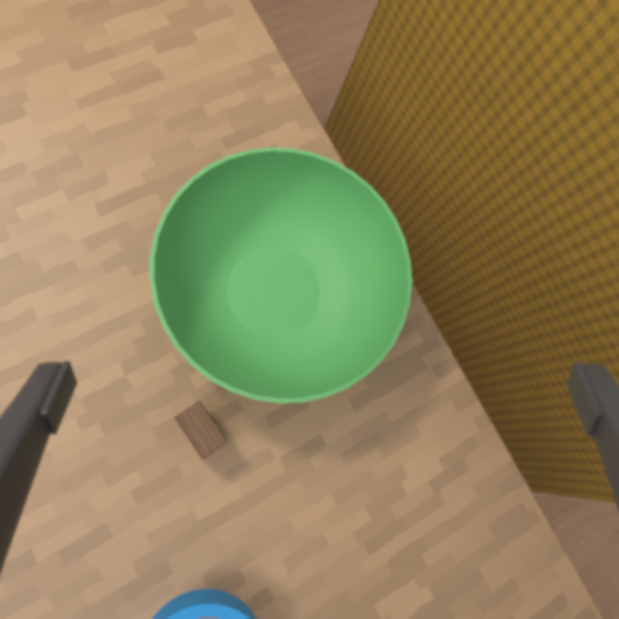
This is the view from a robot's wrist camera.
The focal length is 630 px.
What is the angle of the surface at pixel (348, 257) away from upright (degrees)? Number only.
48
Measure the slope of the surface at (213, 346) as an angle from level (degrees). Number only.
45
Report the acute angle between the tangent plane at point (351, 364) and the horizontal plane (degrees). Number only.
64
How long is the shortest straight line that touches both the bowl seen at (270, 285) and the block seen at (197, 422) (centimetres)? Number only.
2.2
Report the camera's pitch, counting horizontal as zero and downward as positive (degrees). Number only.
74
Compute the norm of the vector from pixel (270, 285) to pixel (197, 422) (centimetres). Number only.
13.0
